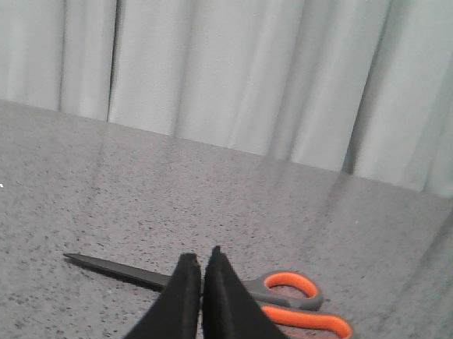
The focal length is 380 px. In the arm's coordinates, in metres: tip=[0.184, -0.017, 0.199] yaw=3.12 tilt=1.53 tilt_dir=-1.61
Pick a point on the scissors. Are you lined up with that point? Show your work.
Scissors: at (266, 299)
Where the gripper would land, going straight down: below the picture
Gap right in the picture ~ 0.074 m
Gap up in the picture ~ 0.116 m
Picture right, in the arm's axes = (cos(yaw), sin(yaw)) = (cos(3.12), sin(3.12)) = (-1.000, 0.022)
Picture up, in the arm's axes = (-sin(yaw), cos(yaw)) = (-0.022, -1.000)
Move = gap right * picture right + gap up * picture up = 0.074 * (-1.000, 0.022) + 0.116 * (-0.022, -1.000) = (-0.077, -0.114) m
New position = tip + move = (0.184, -0.017) + (-0.077, -0.114) = (0.107, -0.131) m
Distance to move = sqrt((-0.077)**2 + (-0.114)**2) = 0.138 m
Lined up (within 0.02 m)? 0.138 >= 0.02, so no
